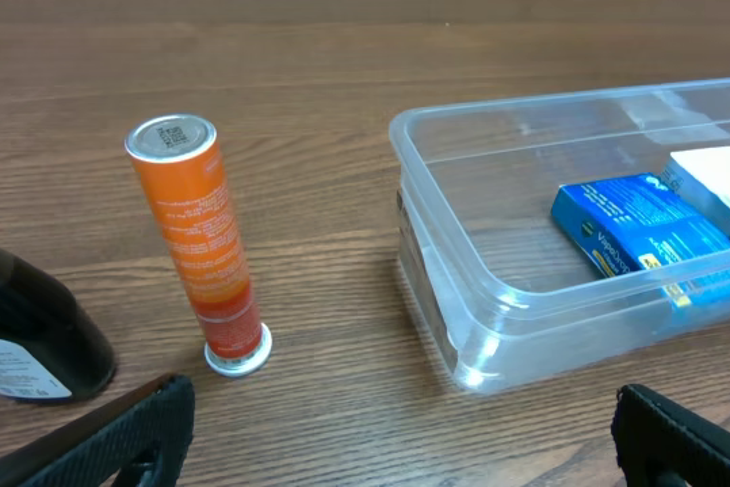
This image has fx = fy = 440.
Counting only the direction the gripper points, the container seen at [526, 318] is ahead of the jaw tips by 66 mm.
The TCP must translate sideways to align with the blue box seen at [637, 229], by 150 mm right.
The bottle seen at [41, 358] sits 172 mm from the gripper's fingertips.
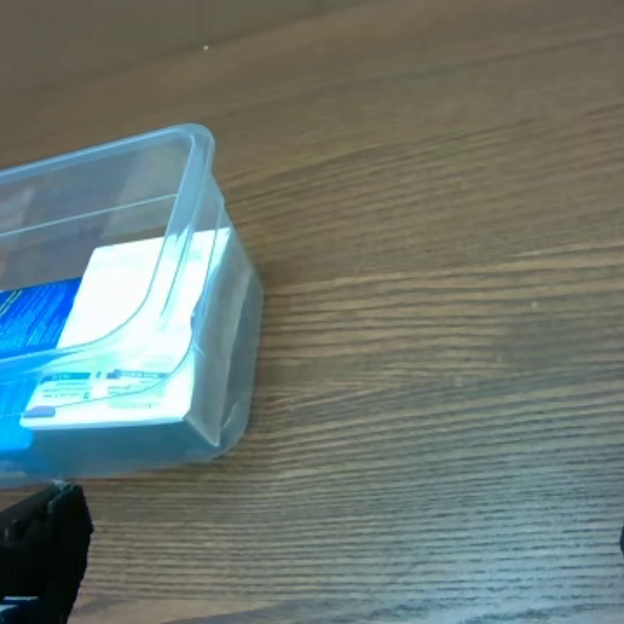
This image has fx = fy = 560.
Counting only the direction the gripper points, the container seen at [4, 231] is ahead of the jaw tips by 225 mm.
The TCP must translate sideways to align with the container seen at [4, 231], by 192 mm left.
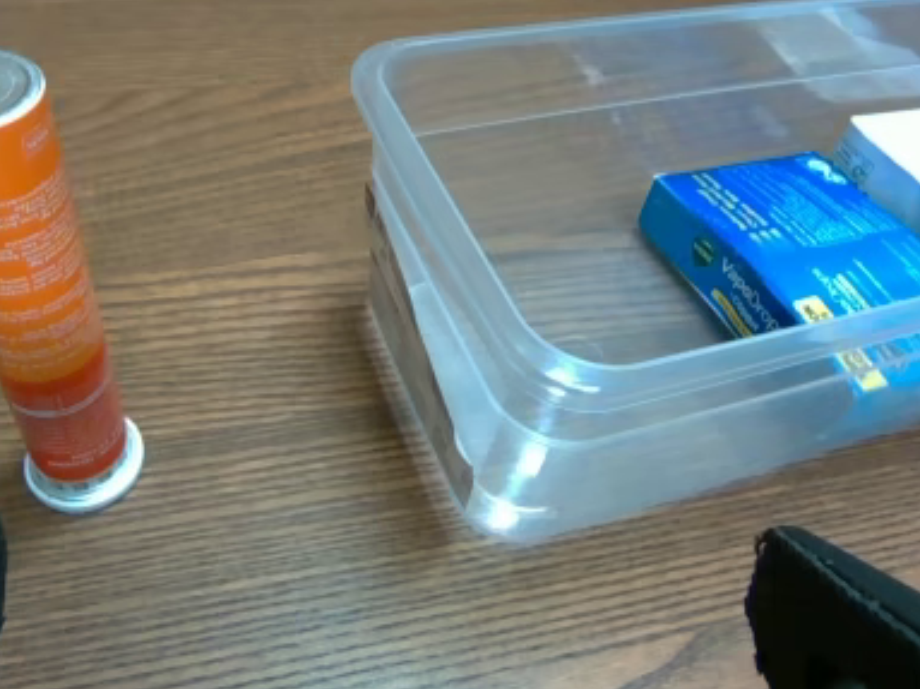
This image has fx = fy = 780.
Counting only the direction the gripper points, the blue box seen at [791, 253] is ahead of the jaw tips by 186 mm.
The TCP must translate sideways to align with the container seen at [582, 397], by 44 mm right.
